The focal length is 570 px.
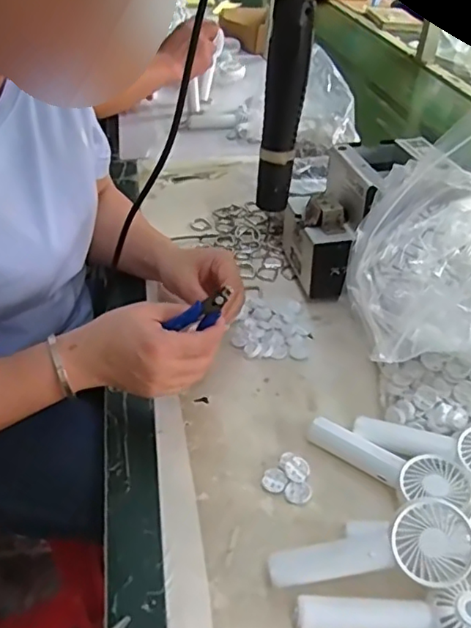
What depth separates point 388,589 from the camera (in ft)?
1.329

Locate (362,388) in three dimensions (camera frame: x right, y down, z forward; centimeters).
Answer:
(12.8, 7.4, 57.3)

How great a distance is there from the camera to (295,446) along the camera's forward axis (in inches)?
20.49

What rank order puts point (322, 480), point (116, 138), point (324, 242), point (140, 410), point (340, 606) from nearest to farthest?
point (340, 606), point (322, 480), point (140, 410), point (324, 242), point (116, 138)

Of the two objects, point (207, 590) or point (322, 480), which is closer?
point (207, 590)

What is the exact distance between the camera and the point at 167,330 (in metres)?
0.501

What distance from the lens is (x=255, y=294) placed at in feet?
2.270

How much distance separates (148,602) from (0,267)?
30.7cm

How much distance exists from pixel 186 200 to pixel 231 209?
77 millimetres

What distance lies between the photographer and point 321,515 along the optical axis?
465mm

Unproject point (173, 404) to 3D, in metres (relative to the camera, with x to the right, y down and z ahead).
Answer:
(-0.061, 0.088, 0.558)

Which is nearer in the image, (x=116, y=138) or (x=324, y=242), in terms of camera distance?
(x=324, y=242)

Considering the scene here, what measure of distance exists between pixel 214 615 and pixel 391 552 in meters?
0.132

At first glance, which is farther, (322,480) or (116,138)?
(116,138)

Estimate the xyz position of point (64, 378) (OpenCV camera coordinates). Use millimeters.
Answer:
(-151, 57, 506)

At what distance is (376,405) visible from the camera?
552mm

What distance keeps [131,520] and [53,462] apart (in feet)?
0.752

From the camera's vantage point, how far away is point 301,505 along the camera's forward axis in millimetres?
473

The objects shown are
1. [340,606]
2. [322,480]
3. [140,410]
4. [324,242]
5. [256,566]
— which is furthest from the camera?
[324,242]

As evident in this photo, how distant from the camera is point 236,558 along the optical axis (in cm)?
43.7

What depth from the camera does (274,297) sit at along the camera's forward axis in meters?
0.691

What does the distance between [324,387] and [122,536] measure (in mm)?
242

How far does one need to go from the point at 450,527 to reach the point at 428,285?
0.713 feet
